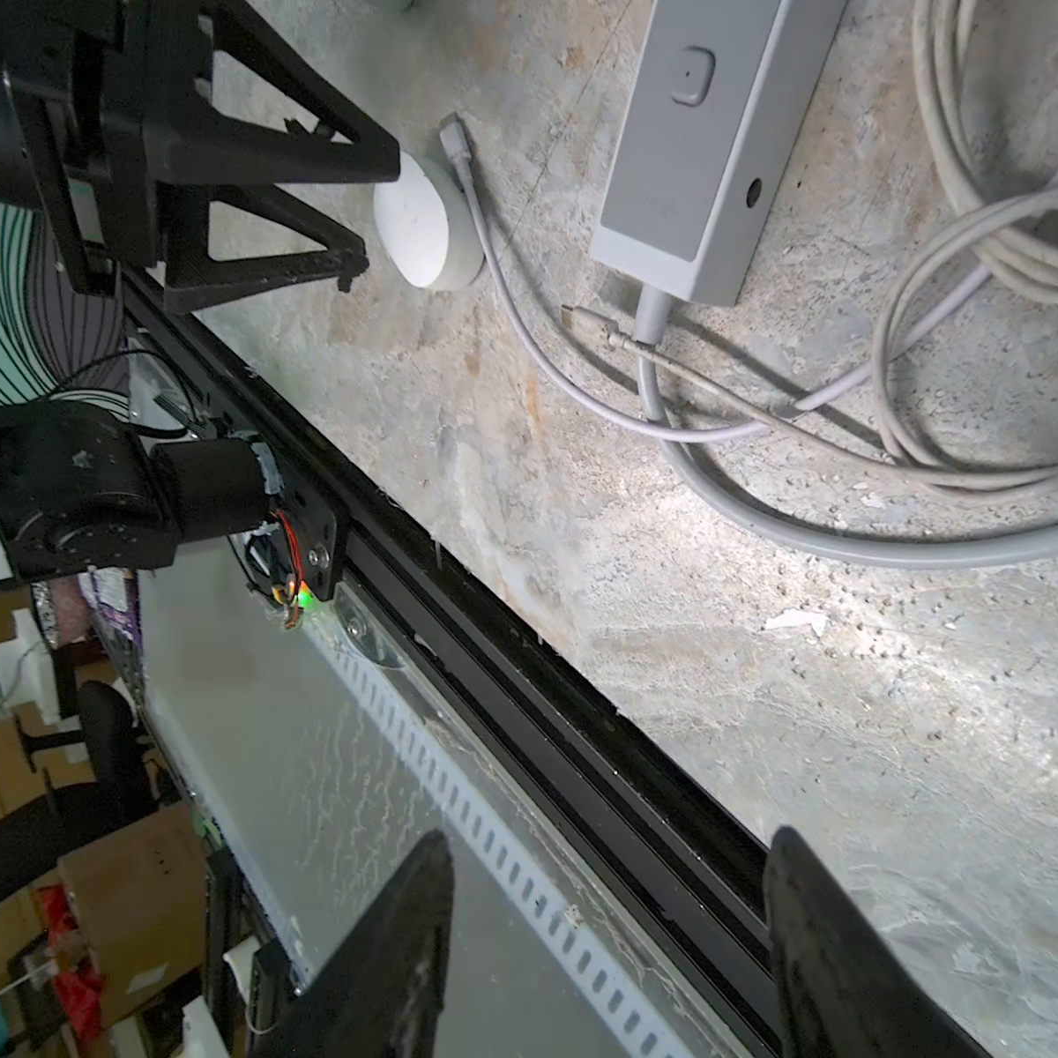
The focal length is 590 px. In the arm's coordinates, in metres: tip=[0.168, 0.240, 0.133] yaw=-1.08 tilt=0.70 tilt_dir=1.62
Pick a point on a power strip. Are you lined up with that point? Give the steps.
Power strip: at (730, 60)
Spot straight below the gripper: (839, 628)
Gap right in the picture ≈ -0.030 m
Gap up in the picture ≈ 0.152 m
Picture right, in the arm's axes = (cos(yaw), sin(yaw)) = (cos(-1.08), sin(-1.08)) = (0.471, -0.882)
Picture up, in the arm's axes = (-sin(yaw), cos(yaw)) = (0.882, 0.471)
Move = gap right × picture right + gap up × picture up = -0.030 × (0.471, -0.882) + 0.152 × (0.882, 0.471) = (0.120, 0.098) m
New position = tip + move = (0.168, 0.240) + (0.120, 0.098) = (0.288, 0.338) m
Length of the move = √(0.120² + 0.098²) = 0.155 m
Lined up (within 0.02 m)? 0.155 ≥ 0.02, so no
